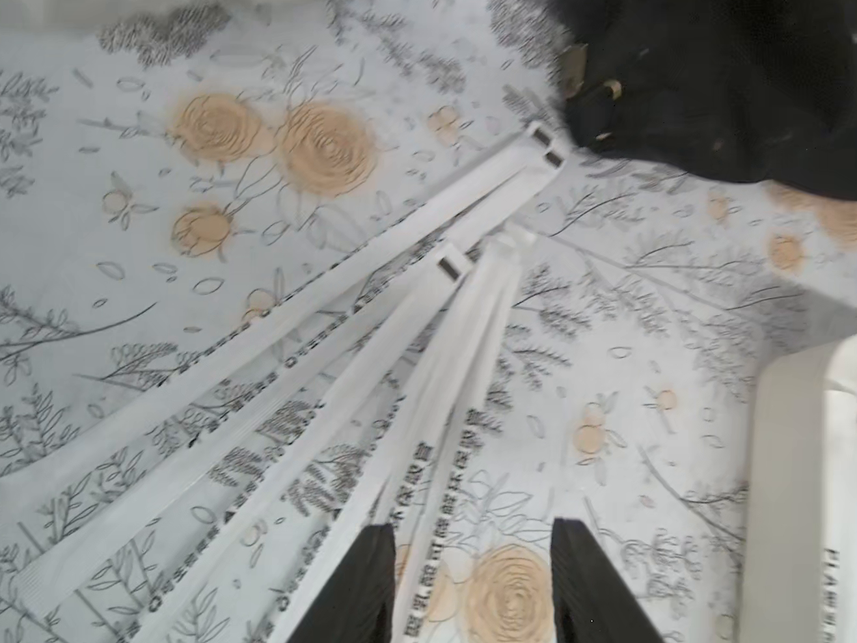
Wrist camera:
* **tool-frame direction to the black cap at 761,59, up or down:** up
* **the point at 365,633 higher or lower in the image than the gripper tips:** lower
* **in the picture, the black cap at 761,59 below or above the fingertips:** above
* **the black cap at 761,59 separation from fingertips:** 20.8 cm
